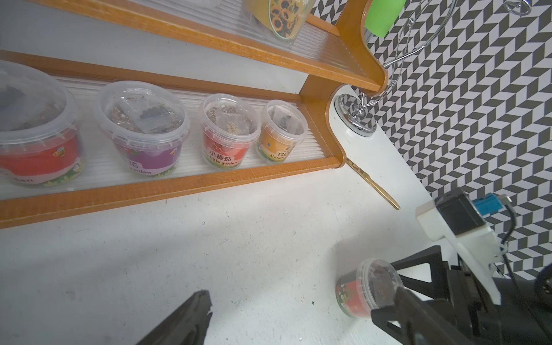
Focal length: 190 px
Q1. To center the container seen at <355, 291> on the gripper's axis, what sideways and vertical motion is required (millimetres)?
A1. 76 millimetres to the right and 128 millimetres down.

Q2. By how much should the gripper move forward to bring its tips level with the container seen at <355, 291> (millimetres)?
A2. Around 95 millimetres.

